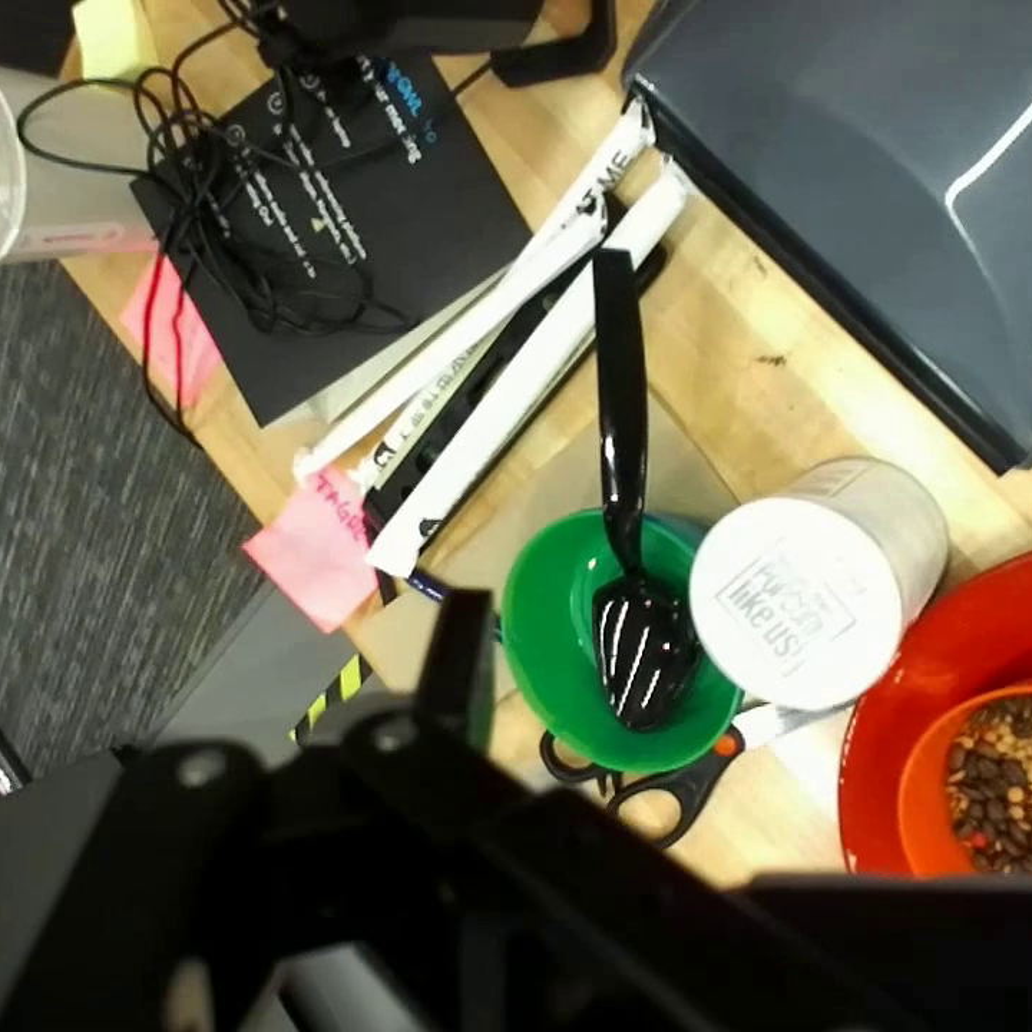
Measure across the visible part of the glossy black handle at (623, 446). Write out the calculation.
True size: about 13.4 cm
Opposite edges: (616, 249), (629, 573)
Size in pixels = sqrt((629 - 616)^2 + (573 - 249)^2) = 324 px
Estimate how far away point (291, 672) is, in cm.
205.6
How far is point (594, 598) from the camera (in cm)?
48.4
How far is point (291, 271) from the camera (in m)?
0.526
